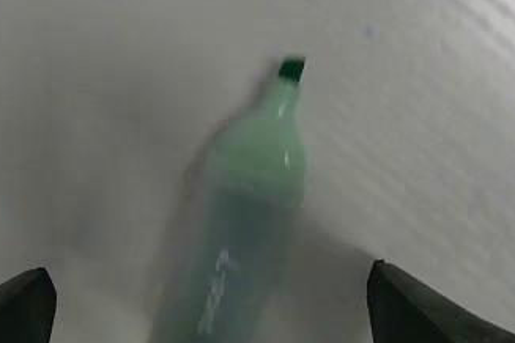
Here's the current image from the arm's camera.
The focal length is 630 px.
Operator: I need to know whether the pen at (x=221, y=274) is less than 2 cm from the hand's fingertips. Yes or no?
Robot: Yes
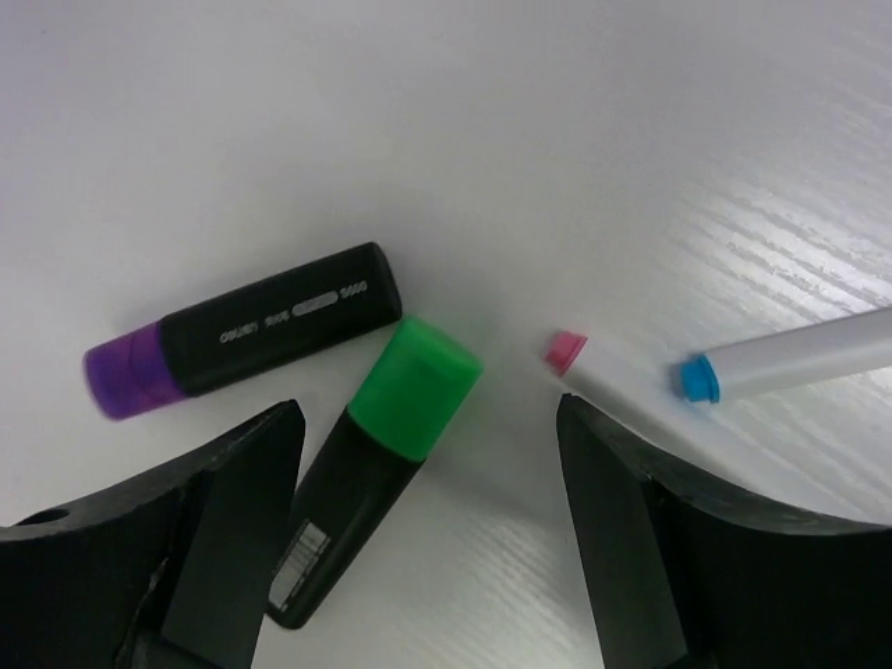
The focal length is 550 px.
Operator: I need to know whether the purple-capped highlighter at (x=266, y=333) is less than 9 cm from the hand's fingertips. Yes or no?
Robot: Yes
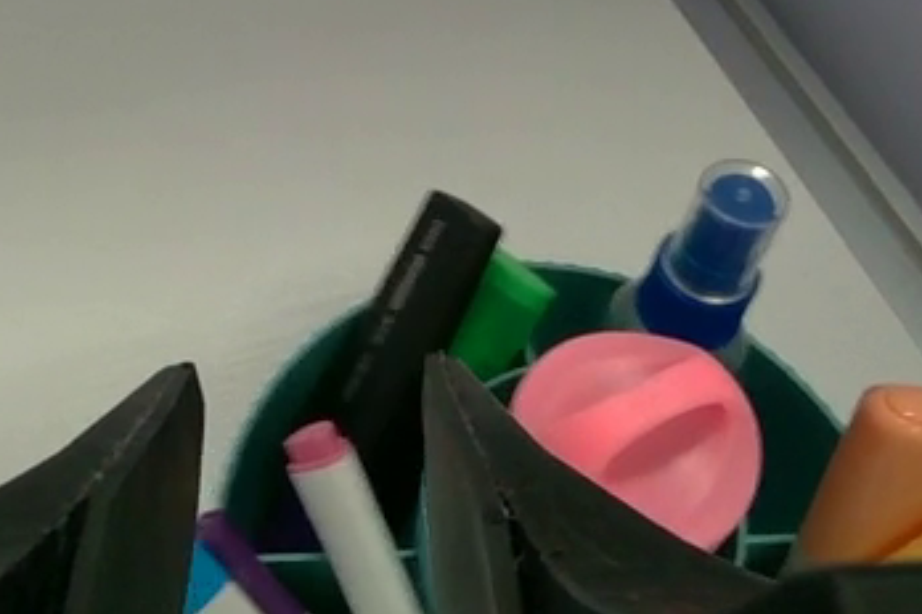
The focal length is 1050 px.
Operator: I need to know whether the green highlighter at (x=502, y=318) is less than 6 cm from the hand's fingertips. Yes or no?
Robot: No
